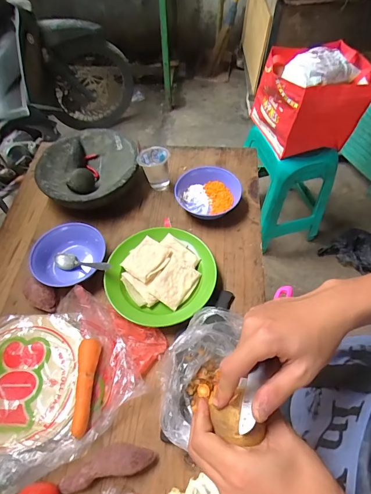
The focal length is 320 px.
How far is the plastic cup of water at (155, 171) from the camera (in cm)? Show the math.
Opposite edges: (155, 146), (155, 190)
Real span across the line of sight ≈ 10.8 cm
Span in pixels = 190 − 146 = 44 px
Distance from the camera = focal length × real span / span in pixels = 320 × 10.8 / 44 = 78.5 cm
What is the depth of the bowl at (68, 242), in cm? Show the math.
Opposite edges: (29, 254), (105, 254)
Real span across the line of sight ≈ 15.9 cm
Span in pixels = 105 − 29 = 76 px
Distance from the camera = focal length × real span / span in pixels = 320 × 15.9 / 76 = 66.9 cm
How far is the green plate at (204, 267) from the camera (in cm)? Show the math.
Opposite edges: (103, 277), (217, 277)
Real span across the line of sight ≈ 22.3 cm
Span in pixels = 217 − 103 = 114 px
Distance from the camera = focal length × real span / span in pixels = 320 × 22.3 / 114 = 62.6 cm
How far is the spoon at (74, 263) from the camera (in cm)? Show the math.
Opposite edges: (55, 257), (107, 270)
Real span across the line of sight ≈ 10.9 cm
Span in pixels = √((107 − 55)² + (270 − 257)²) = 54 px
Distance from the camera = focal length × real span / span in pixels = 320 × 10.9 / 54 = 64.6 cm
